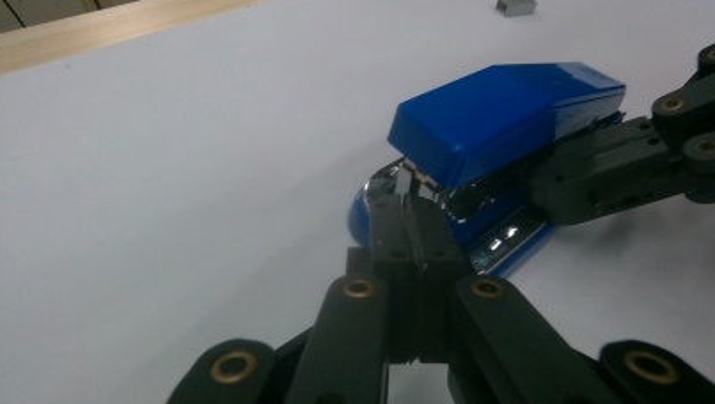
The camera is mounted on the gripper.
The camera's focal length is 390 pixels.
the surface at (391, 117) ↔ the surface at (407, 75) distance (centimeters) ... 3.8
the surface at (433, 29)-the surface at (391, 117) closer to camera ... surface at (391, 117)
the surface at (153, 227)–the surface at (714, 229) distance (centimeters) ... 21.7
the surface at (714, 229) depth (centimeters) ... 15.0
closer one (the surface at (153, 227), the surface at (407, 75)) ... surface at (153, 227)
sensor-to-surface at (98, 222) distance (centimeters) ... 14.3
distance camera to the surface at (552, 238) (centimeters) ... 14.4
